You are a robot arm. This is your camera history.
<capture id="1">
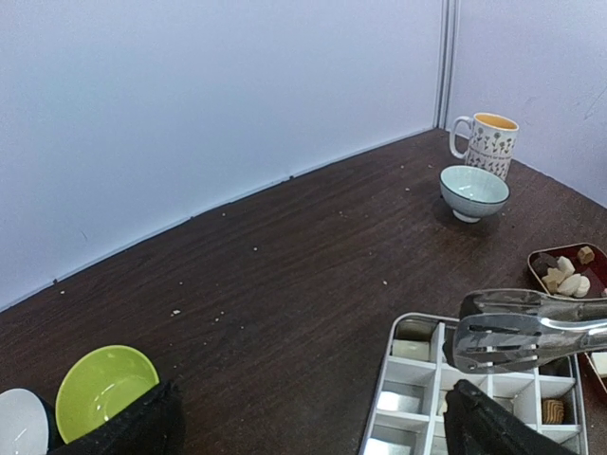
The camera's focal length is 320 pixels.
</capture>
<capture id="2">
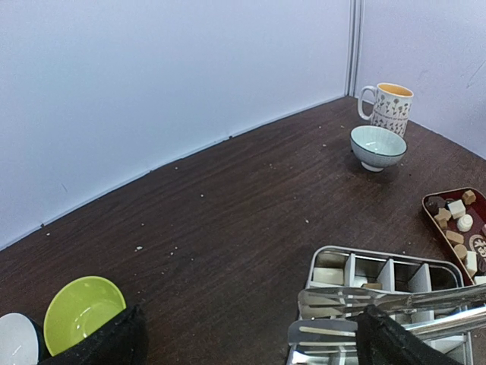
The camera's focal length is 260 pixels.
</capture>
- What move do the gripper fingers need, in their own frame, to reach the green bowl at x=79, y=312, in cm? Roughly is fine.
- left 21 centimetres, then down 15 centimetres, then forward 9 centimetres
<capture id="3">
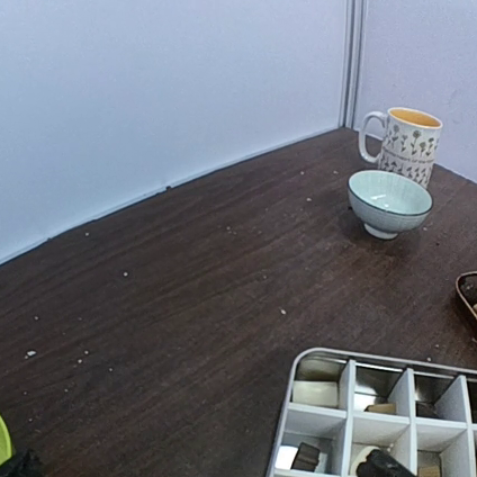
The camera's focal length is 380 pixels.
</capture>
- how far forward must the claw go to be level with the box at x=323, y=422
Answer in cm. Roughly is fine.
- 11 centimetres
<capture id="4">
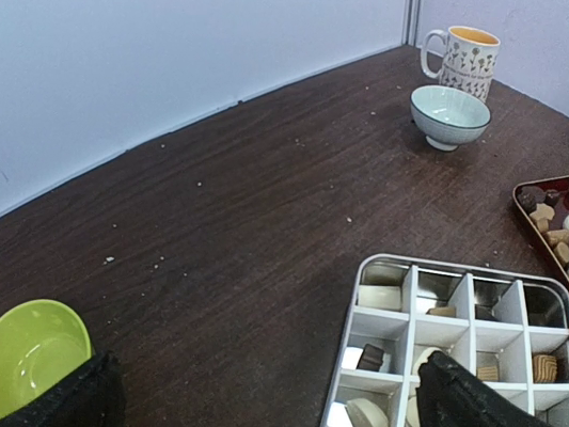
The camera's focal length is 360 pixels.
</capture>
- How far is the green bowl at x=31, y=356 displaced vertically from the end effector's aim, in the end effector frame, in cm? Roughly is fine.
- down 15 centimetres
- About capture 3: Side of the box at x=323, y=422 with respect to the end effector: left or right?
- right
